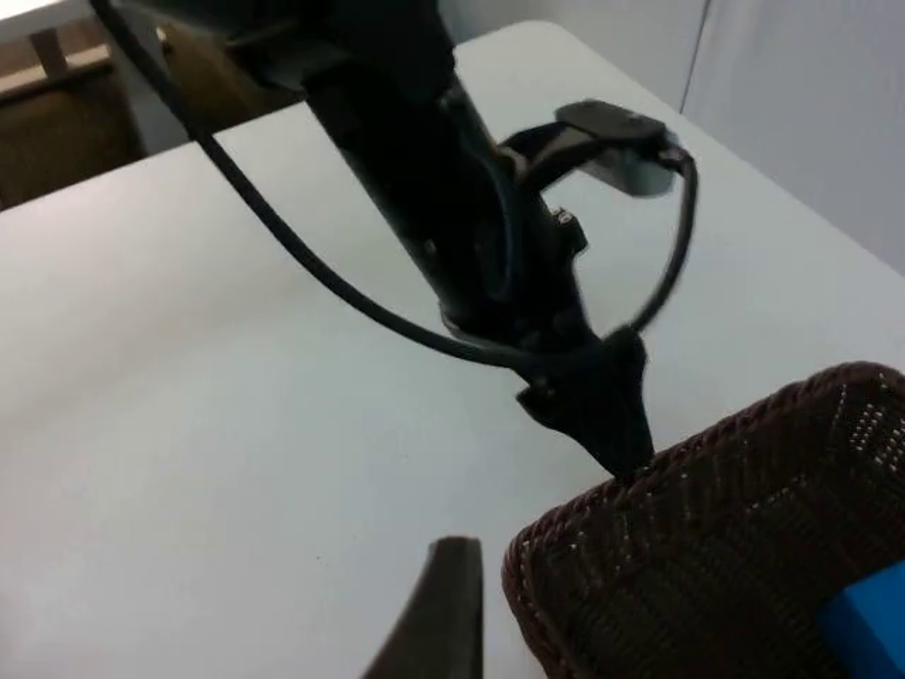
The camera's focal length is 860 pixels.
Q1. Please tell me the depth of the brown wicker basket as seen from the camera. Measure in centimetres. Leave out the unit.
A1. 52.8

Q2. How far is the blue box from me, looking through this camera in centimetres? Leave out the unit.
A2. 45.1

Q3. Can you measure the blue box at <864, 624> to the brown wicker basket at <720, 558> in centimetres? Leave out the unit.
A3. 9.3

